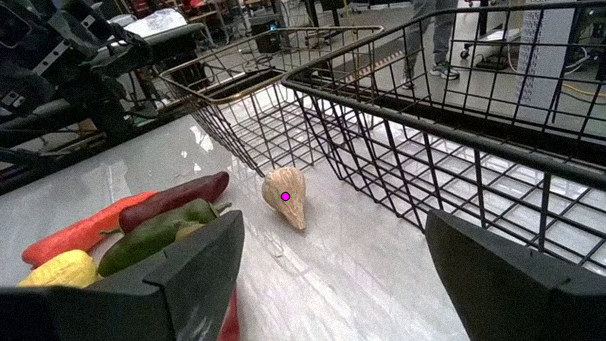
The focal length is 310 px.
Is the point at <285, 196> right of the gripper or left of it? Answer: Left.
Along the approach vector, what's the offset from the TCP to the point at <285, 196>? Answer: 7.2 inches.
